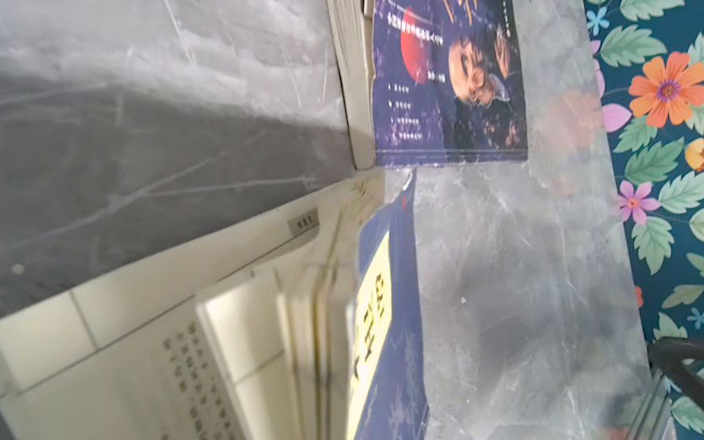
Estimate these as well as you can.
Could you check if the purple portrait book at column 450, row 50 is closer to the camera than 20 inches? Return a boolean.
True

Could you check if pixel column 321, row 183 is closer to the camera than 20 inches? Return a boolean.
True

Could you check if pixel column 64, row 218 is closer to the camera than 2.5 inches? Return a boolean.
False

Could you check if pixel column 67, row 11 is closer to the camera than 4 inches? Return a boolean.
False

